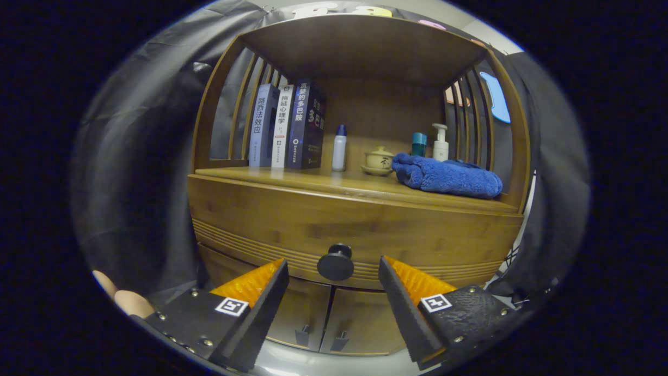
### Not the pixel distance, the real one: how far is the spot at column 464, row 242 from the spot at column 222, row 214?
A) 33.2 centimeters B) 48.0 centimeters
A

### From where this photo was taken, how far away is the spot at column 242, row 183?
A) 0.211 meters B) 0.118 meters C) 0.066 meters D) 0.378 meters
A

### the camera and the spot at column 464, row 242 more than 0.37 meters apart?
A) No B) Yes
A

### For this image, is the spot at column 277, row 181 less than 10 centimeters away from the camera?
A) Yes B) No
B

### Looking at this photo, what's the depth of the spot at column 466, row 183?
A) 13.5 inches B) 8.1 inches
B

